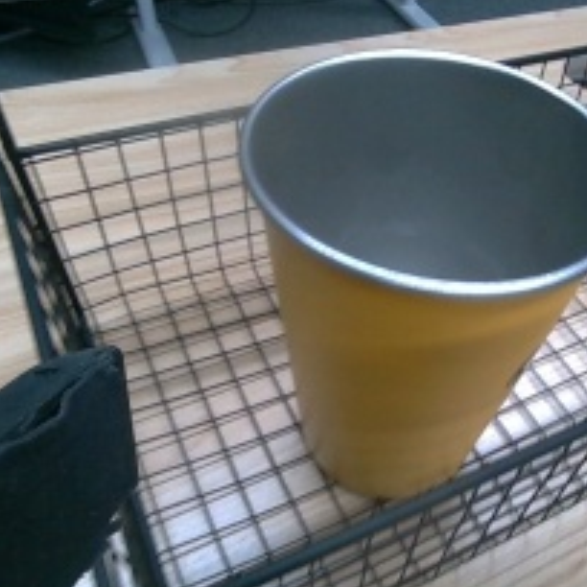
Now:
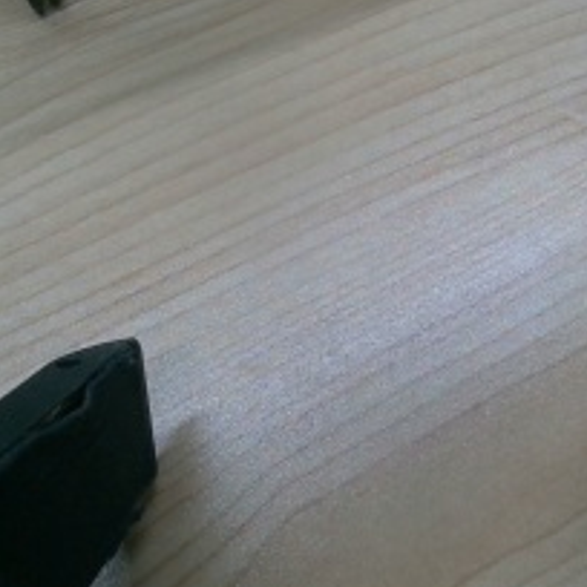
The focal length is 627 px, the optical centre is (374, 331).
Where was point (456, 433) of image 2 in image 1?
out of view
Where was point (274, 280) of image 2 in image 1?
out of view
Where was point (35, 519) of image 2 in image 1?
on the gripper
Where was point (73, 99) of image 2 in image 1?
out of view
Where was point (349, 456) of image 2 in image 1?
out of view
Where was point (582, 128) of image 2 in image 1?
out of view
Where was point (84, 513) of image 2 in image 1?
on the gripper
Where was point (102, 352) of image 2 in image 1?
on the gripper
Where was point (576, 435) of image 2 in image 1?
out of view
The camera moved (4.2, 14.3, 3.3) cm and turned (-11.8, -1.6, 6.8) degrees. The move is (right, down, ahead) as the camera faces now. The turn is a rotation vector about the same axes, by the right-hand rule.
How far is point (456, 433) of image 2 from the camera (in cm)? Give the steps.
In image 1: out of view, so can't triangulate
Depth by eye ≈ 10.1 cm
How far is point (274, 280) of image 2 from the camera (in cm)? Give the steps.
In image 1: out of view, so can't triangulate
Depth by eye ≈ 11.4 cm
